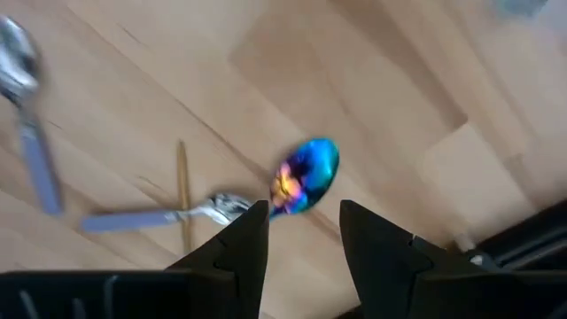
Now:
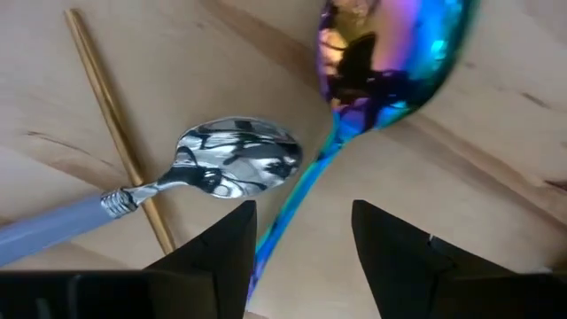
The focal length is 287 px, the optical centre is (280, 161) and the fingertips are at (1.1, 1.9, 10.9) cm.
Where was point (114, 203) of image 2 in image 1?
[170, 217]
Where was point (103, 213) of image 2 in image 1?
[163, 219]
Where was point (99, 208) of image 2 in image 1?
[162, 218]
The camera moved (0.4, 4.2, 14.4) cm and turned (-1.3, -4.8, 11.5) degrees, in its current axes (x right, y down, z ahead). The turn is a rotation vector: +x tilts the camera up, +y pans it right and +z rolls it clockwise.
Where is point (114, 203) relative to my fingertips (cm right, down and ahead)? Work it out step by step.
Match in image 1: (170, 217)
Lens distortion: small
Without the rotation = (170, 217) rotated by (1.3, 4.8, -11.5) degrees = (209, 227)
Shift in x = 209 - 114 = 95 px
Pixels from centre = 209 - 280 = -71 px
Depth = (focal length * move right - pixels from centre * move ahead) / shift = (287 * 0.4 - (-71) * 14.4) / 95 = (114.8 - (-1022.4)) / 95 = 1137.2 / 95 = 12.0 cm
Right of the camera = (x - centre x) * depth / focal length = (114 - 280) * 12.0 / 287 = -6.9 cm
Down from the camera = (y - centre y) * depth / focal length = (203 - 161) * 12.0 / 287 = 1.8 cm
From the fingertips = (right, down, depth) - fingertips = (-6.9, 1.8, 12.0) - (1.1, 1.9, 10.9) = (-8.0, -0.1, 1.1) cm
Between the fingers? no
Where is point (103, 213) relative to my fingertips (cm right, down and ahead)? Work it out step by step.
Match in image 1: (163, 219)
Lens distortion: small
Without the rotation = (163, 219) rotated by (1.3, 4.8, -11.5) degrees = (203, 230)
Shift in x = 203 - 103 = 100 px
Pixels from centre = 203 - 280 = -77 px
Depth = (focal length * move right - pixels from centre * move ahead) / shift = (287 * 0.4 - (-77) * 14.4) / 100 = (114.8 - (-1108.8)) / 100 = 1223.6 / 100 = 12.2 cm
Right of the camera = (x - centre x) * depth / focal length = (103 - 280) * 12.2 / 287 = -7.5 cm
Down from the camera = (y - centre y) * depth / focal length = (213 - 161) * 12.2 / 287 = 2.2 cm
From the fingertips = (right, down, depth) - fingertips = (-7.5, 2.2, 12.2) - (1.1, 1.9, 10.9) = (-8.6, 0.3, 1.3) cm
Between the fingers? no
